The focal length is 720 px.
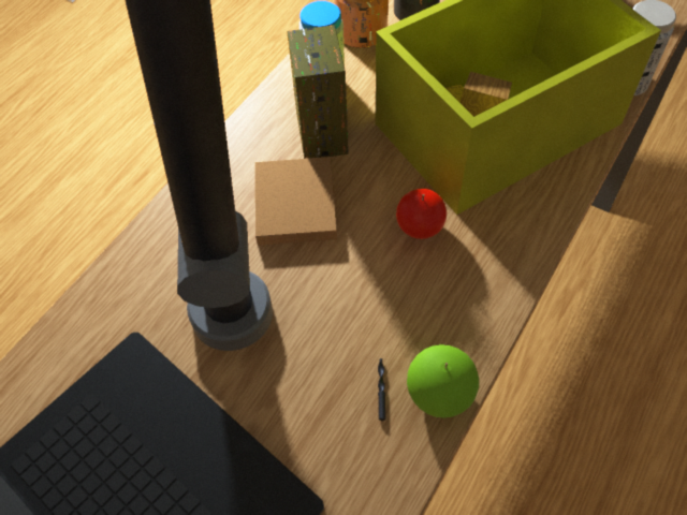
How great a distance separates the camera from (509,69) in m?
1.123

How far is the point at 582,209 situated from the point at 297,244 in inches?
15.20

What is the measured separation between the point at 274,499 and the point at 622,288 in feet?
3.706

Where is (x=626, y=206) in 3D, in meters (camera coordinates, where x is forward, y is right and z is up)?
(1.757, 0.686, 0.124)

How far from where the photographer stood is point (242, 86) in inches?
79.42

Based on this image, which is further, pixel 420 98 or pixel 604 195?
pixel 604 195

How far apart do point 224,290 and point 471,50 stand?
1.762ft

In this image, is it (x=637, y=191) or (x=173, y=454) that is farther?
(x=637, y=191)

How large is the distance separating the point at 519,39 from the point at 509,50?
22 mm

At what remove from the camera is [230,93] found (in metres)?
2.003

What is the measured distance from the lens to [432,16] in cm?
95.0

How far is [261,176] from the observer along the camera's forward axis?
99.8 cm

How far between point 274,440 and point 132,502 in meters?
0.163

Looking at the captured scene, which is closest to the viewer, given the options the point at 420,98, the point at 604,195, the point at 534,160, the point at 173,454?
the point at 173,454

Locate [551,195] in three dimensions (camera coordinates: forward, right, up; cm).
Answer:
(99.2, 28.5, 8.5)

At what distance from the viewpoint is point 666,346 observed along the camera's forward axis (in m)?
1.555

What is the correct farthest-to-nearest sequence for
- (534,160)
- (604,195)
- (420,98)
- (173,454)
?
1. (604,195)
2. (534,160)
3. (420,98)
4. (173,454)

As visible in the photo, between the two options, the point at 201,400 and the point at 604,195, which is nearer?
the point at 201,400

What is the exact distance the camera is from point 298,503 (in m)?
0.767

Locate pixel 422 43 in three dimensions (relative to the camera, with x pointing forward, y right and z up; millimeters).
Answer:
(979, 107, 289)

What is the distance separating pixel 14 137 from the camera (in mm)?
1937

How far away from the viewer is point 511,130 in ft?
2.926

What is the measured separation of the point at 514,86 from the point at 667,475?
0.834m
